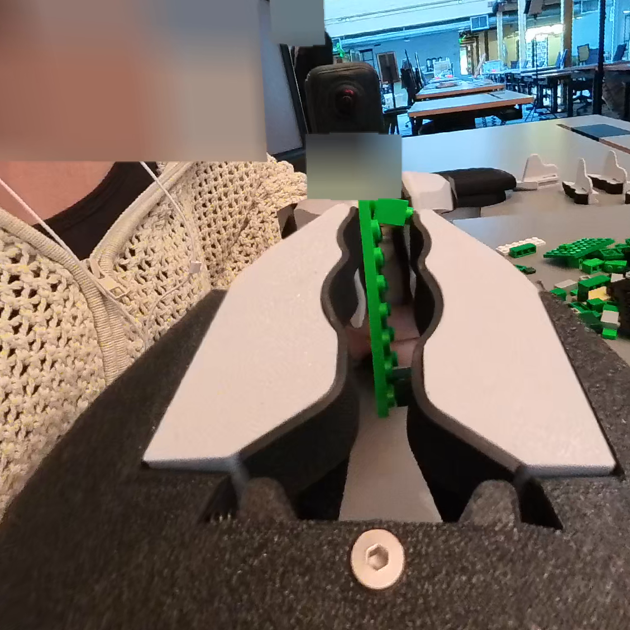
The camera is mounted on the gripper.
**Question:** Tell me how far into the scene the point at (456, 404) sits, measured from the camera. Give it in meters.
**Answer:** 0.071

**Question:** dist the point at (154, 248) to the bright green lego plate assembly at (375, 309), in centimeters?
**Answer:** 23.3

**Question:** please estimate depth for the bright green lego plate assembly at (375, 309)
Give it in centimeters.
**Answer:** 12.6

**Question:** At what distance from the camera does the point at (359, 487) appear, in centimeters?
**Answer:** 22.2

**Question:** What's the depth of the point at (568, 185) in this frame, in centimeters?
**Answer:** 62.2

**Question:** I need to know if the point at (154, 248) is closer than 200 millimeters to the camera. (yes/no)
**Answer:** no

